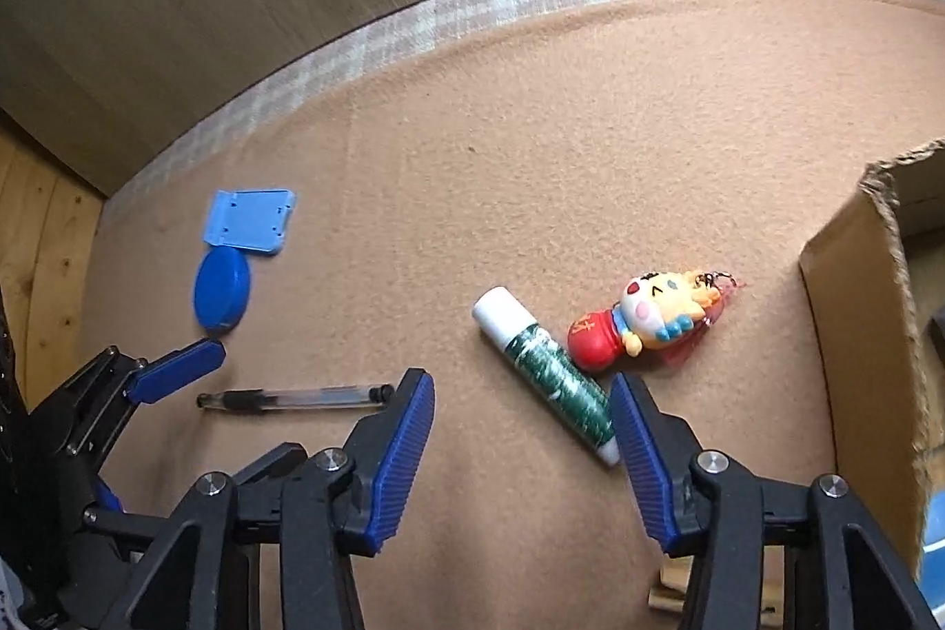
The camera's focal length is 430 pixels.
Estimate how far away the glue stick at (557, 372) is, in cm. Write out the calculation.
True span ≈ 1.5 cm
Edge pixels: (537, 391), (570, 360)
Apparent span = √((570 - 537)² + (391 - 360)²) = 45 px
Distance from the camera = focal length · true span / apparent span = 430 · 1.5 / 45 = 14.3 cm
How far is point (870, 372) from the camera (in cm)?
7.6
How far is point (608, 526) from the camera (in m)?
0.130
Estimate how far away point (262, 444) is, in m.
0.184
